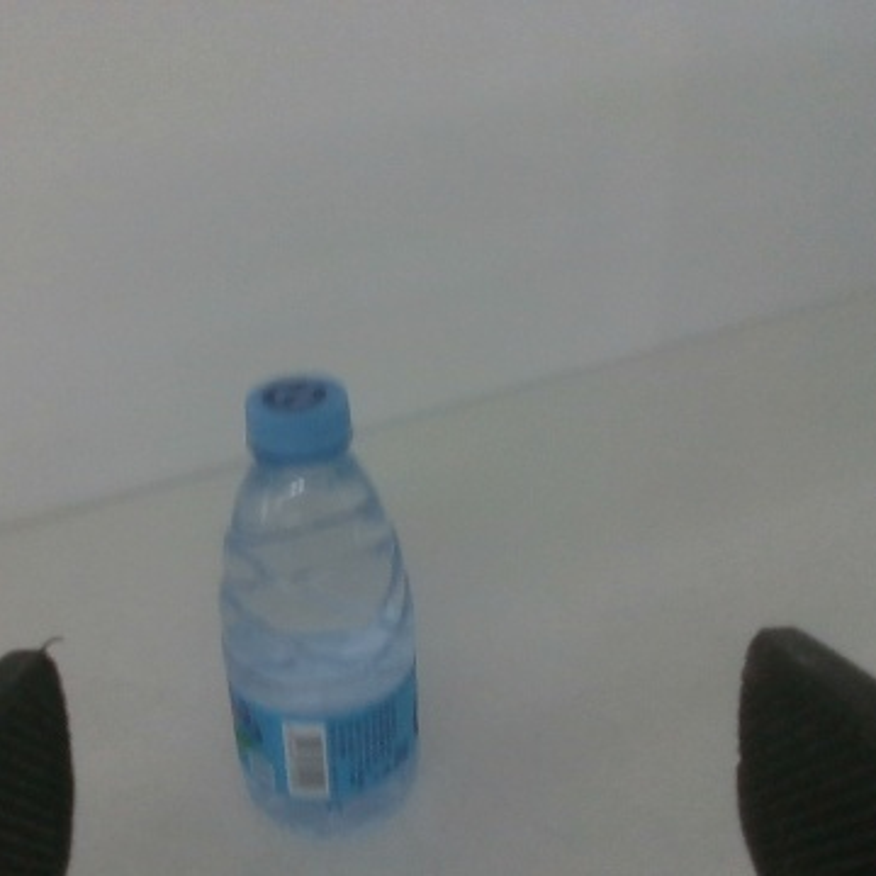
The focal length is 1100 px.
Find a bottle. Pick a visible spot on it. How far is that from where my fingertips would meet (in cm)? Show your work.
Where the fingertips would meet: pixel (404, 726), depth ≈ 11.9 cm
Bottle: pixel (349, 709), depth ≈ 36.7 cm
Forward = object depth - fingertip depth = 36.7 - 11.9 = 24.8 cm
Right of the fingertips ≈ -1.0 cm
Down from the fingertips ≈ 5.9 cm
Straight-line distance = √(forward² + right² + down²) = √(24.8² + (-1.0)² + 5.9²) = 25.5 cm
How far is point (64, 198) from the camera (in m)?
0.523
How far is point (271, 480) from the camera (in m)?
0.331
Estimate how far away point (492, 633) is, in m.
0.485
